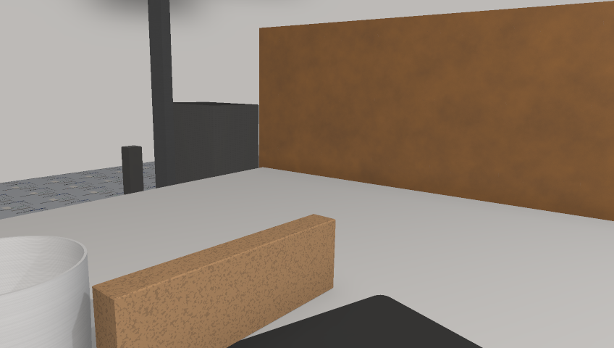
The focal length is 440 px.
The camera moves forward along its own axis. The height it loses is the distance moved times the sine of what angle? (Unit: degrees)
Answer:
11 deg.
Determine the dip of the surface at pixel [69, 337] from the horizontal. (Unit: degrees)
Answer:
88 deg.
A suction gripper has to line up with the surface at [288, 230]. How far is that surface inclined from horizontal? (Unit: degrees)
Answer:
0 deg.
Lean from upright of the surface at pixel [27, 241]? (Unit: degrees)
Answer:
0 deg.
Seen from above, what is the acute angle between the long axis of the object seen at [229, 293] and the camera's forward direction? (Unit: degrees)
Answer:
39 deg.
